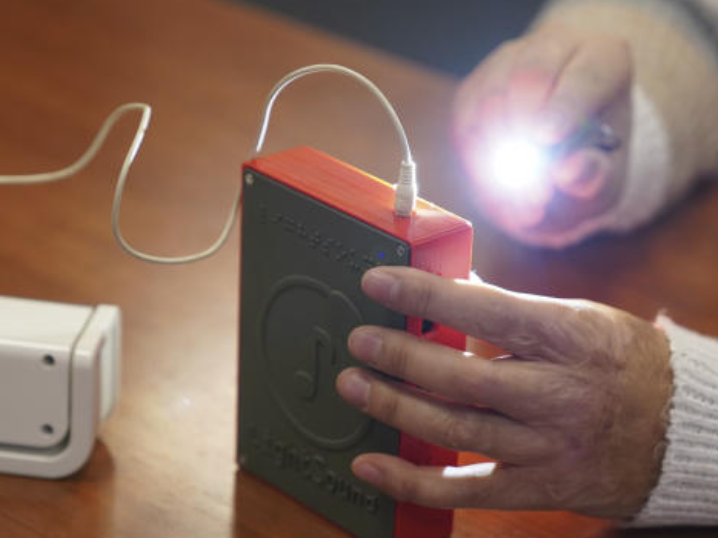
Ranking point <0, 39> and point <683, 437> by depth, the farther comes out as point <0, 39>.
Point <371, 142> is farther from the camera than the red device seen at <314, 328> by 1.3 ft.
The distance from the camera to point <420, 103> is 5.0 ft.
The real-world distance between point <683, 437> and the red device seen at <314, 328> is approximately 0.6 ft.
